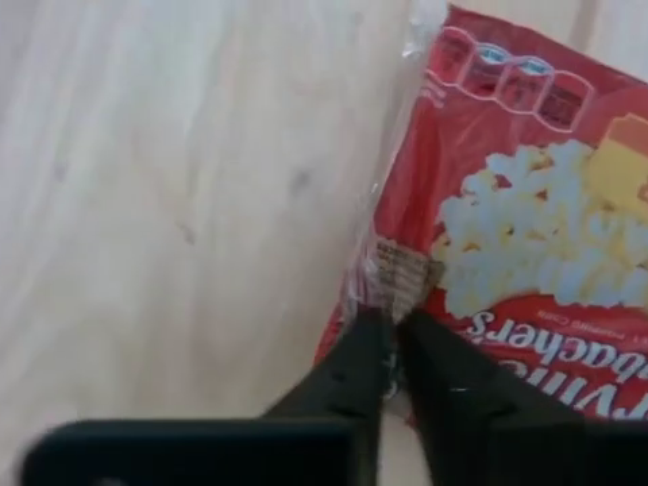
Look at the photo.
So how far away from us is the point at (x=408, y=311) in this picture? Answer in a sentence.
Answer:
That's 10 cm.
Are the camera and the point at (x=243, y=154) separated by more than 5 cm? Return a boolean.
Answer:
True
how far away is the point at (x=392, y=222) from the camera in this shot
Tell me briefly.
Answer:
Maybe 10 cm.
Is the separation between the point at (x=168, y=203) and the camera under 8 cm? Return a boolean.
Answer:
False
What's the depth of the point at (x=58, y=47) in this frame? Answer in a sentence.
Answer:
I'd say 11 cm.
What distance separates the point at (x=274, y=235) from the camera? Tell me briefly.
Answer:
11 cm from the camera.
Tell me how far it is between the point at (x=408, y=311) and the point at (x=111, y=176). Tell me briefly.
Answer:
8 cm or so.
